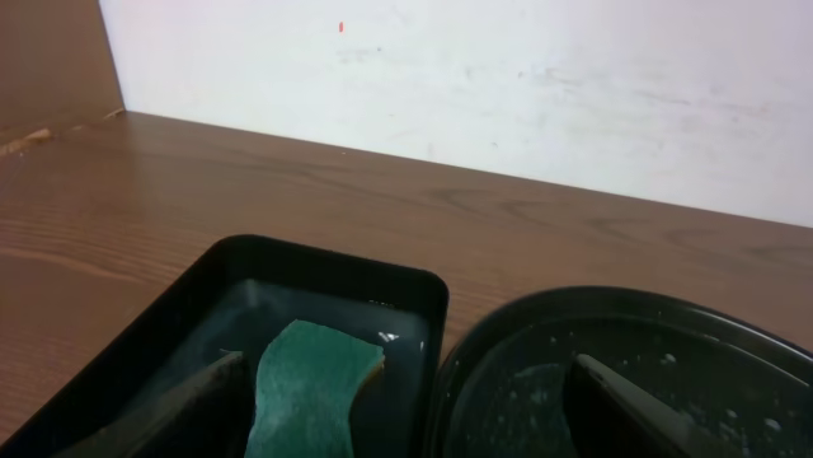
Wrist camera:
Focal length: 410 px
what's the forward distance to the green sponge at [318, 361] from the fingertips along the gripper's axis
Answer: Approximately 12.0 cm
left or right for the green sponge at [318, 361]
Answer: Left
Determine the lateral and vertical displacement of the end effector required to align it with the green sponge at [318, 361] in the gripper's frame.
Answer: Left by 5.5 cm and down by 11.2 cm
